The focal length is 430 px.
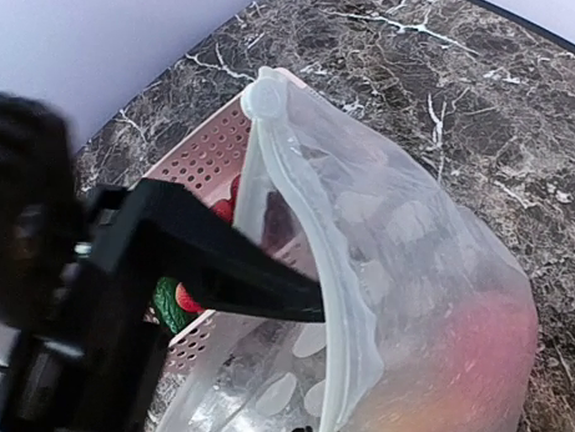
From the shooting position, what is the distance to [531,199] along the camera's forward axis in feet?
1.143

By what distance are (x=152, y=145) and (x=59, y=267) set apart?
55.3cm

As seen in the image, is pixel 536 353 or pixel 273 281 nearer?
pixel 273 281

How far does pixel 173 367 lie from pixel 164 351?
230 millimetres

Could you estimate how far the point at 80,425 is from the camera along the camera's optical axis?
12.3cm

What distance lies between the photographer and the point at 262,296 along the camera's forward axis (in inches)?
6.45

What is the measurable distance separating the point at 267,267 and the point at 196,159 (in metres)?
0.369

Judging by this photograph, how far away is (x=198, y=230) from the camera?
0.464 ft

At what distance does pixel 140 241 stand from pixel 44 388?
60 mm

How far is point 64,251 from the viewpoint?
0.126 m

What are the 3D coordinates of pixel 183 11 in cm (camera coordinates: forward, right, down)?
(73.3, -19.9, -38.5)

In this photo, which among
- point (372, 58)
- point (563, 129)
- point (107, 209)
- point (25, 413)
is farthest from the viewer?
point (372, 58)

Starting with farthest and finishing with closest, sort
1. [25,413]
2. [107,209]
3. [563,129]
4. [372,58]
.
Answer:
[372,58]
[563,129]
[107,209]
[25,413]

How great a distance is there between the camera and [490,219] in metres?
0.358

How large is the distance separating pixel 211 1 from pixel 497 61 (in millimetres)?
549

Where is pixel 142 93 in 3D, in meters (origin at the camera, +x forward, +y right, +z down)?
(0.750, -0.272, -0.230)

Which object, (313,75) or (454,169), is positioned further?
(313,75)

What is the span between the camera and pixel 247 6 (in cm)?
74.4

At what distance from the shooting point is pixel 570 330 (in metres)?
0.282

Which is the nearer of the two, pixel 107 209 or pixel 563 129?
pixel 107 209

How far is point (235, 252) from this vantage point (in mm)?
141

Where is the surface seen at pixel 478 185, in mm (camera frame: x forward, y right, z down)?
(379, 181, -30)

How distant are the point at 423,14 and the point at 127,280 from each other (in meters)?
0.551
